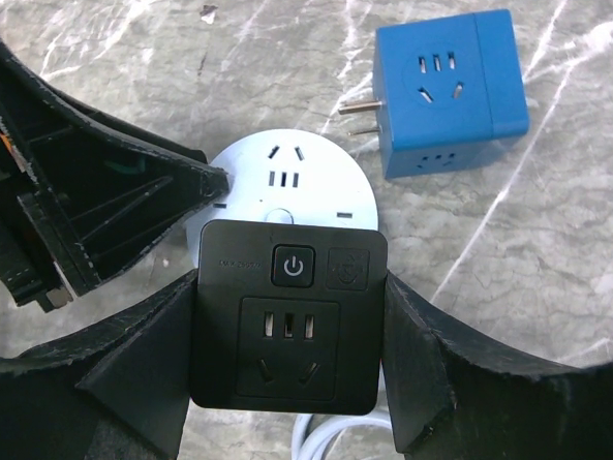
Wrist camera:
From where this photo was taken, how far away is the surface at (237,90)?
0.252 meters
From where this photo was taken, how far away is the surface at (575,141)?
0.224 meters
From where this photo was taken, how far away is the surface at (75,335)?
0.090 meters
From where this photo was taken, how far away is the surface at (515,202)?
0.224 meters
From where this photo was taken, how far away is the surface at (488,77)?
0.174 meters
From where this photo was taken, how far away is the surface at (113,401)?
0.079 meters
